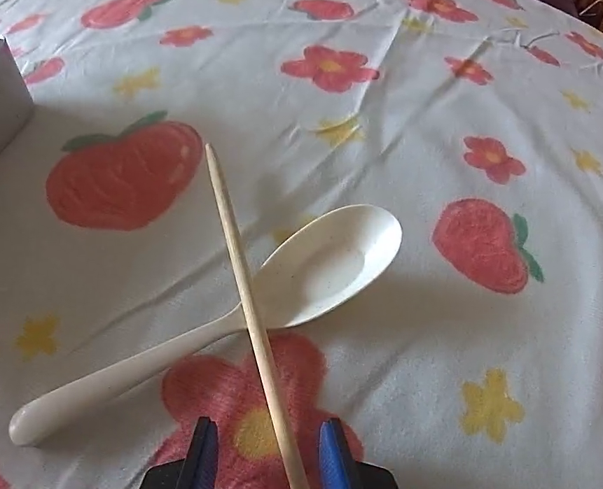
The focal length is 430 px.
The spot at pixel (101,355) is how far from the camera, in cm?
13.9
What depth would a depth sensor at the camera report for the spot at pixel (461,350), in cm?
14.7
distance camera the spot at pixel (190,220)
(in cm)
17.6
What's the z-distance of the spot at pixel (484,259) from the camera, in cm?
17.2
